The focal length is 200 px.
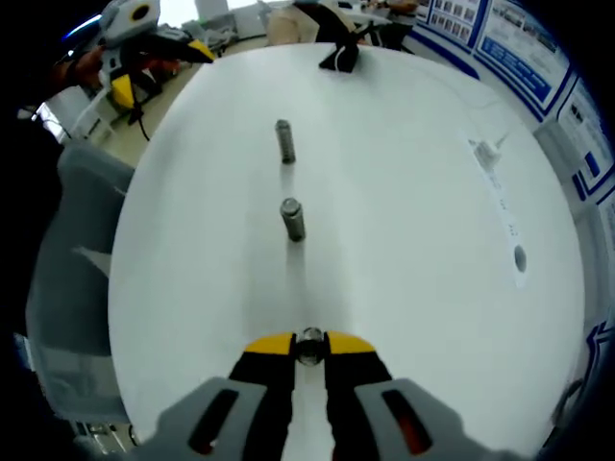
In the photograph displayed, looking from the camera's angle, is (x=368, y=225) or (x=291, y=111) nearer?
(x=368, y=225)

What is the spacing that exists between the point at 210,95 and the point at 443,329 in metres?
0.521

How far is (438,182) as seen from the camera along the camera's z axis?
0.210 meters

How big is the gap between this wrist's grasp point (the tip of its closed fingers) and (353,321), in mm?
50

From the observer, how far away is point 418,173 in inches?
8.43

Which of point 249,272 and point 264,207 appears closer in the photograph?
point 249,272

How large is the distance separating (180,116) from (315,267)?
1.232 ft

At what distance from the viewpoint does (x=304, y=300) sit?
169 mm

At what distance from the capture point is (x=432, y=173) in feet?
0.705

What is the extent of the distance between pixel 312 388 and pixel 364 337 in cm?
6.6

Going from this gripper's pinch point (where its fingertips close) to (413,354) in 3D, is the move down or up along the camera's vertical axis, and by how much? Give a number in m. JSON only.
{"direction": "down", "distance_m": 0.048}

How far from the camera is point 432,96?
0.289 metres

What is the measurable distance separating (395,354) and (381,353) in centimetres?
1.5

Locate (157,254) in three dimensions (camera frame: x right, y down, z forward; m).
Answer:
(-0.178, 0.019, 0.184)

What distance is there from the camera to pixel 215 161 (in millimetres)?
224

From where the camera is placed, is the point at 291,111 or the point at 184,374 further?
the point at 291,111

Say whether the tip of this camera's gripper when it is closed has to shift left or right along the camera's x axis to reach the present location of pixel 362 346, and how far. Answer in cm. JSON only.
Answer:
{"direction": "right", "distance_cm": 2.0}

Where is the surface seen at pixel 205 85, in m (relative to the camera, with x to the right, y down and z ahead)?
(-0.241, -0.348, 0.315)

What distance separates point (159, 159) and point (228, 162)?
140 mm

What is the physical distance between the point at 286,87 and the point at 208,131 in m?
0.157

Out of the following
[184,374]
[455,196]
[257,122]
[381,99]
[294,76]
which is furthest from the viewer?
[294,76]

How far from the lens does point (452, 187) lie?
208 mm

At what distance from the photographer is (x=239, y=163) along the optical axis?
0.726 feet

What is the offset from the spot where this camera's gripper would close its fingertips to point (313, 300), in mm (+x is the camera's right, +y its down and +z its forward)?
(-1, -8, 44)

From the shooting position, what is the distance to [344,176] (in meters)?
0.212

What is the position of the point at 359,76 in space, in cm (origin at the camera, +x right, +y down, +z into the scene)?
(9.9, -32.7, 30.2)

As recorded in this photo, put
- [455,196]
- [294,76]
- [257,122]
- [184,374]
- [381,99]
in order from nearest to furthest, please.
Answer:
[184,374] → [455,196] → [257,122] → [381,99] → [294,76]
